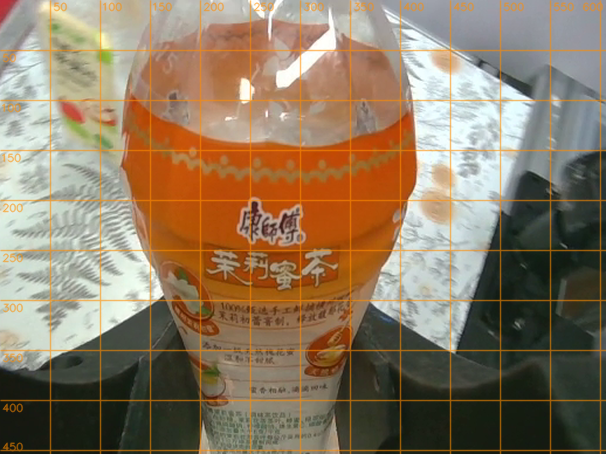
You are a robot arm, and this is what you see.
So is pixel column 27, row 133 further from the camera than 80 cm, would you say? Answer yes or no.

No.

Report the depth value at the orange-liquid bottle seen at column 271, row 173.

6.6 cm.

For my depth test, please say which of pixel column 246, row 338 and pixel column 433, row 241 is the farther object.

Pixel column 433, row 241.

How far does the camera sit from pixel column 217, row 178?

6.6 cm.

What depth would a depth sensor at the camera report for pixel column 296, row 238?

6.9 cm.

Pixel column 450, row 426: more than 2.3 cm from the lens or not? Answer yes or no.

Yes.

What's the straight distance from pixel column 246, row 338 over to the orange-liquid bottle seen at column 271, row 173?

3.5 cm.

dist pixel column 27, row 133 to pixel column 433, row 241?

39.3 cm.

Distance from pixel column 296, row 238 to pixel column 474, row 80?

58.9 cm.

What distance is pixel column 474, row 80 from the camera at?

58.6 cm.

